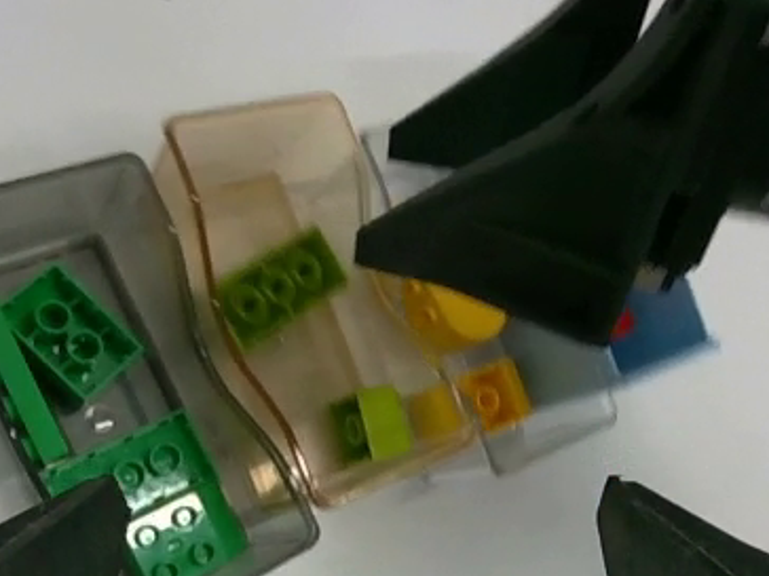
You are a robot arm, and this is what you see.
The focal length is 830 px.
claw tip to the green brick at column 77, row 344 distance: 21.5 cm
